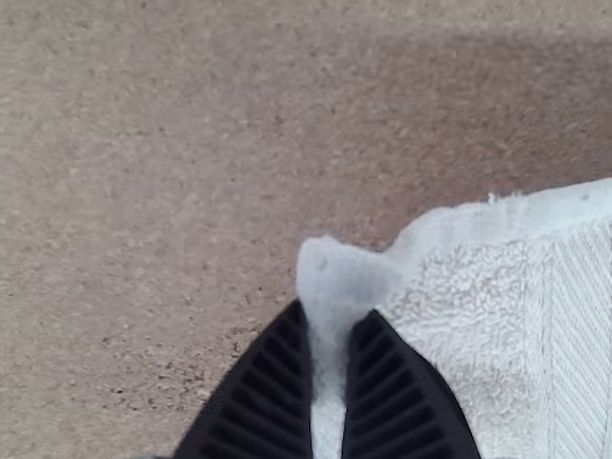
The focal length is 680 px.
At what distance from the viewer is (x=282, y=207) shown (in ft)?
0.488

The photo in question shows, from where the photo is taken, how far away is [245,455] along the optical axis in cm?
9.5

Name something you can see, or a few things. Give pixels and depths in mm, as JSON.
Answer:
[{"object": "towel", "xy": [471, 348], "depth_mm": 139}]

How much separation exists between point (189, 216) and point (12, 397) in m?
0.068

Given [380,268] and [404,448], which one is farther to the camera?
[380,268]

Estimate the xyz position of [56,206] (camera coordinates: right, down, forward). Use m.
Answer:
(-0.058, -0.006, 0.147)

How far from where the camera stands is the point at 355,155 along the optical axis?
5.80 inches

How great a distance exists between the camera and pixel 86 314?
0.494ft

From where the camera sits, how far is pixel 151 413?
0.506 ft

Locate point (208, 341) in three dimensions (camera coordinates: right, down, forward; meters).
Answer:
(-0.023, 0.026, 0.152)

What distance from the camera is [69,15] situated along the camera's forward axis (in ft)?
0.461

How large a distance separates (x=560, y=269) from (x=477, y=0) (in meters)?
0.064

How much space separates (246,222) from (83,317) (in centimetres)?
4.6

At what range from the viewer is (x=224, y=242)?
14.9 cm

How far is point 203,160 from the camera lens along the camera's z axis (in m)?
0.147

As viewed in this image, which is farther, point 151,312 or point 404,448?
point 151,312

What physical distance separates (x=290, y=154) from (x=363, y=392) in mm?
57

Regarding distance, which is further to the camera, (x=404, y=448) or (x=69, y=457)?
(x=69, y=457)
